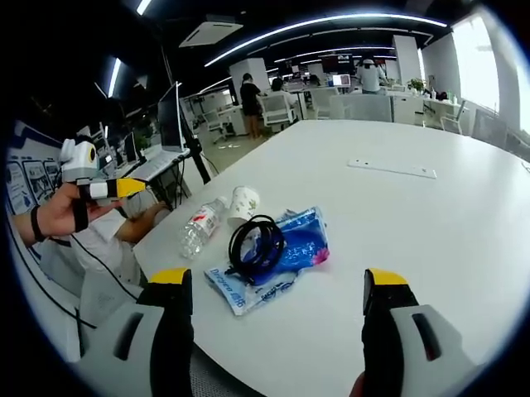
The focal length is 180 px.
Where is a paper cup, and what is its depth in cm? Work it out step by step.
Pixel: (245, 198)
Endpoints: (231, 204), (255, 210)
Size in the image = √((255 − 231)² + (210 − 204)²) = 25 px
Actual size ≈ 5.2 cm
Depth = focal length × actual size / size in the image = 180 × 5.2 / 25 = 37.4 cm
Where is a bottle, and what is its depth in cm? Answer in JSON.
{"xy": [199, 227], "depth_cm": 34.6}
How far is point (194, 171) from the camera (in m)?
1.88
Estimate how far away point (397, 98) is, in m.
2.08
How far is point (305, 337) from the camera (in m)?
0.17
